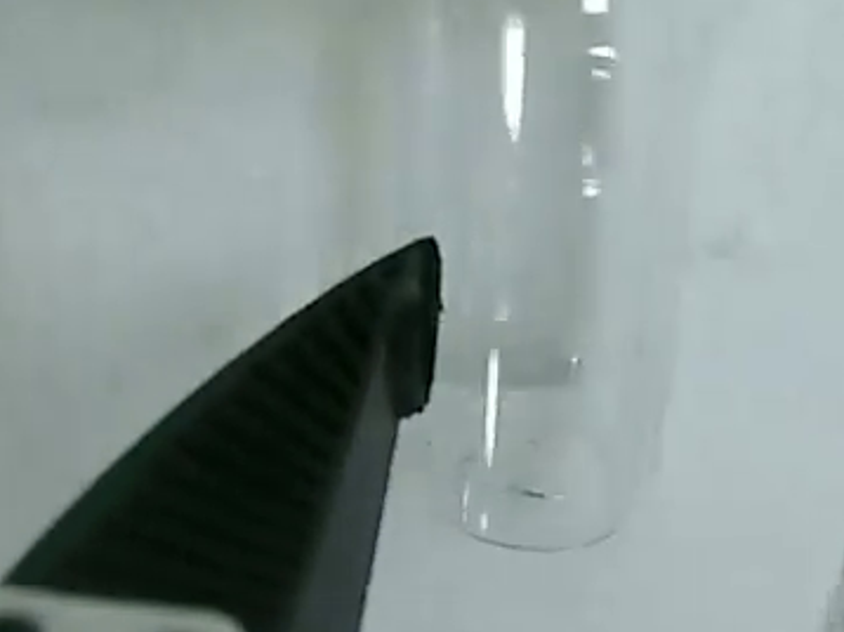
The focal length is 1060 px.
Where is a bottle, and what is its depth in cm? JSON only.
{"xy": [545, 145], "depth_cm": 17.5}
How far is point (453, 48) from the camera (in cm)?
16.9
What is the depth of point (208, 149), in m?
0.17
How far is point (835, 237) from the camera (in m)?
0.18
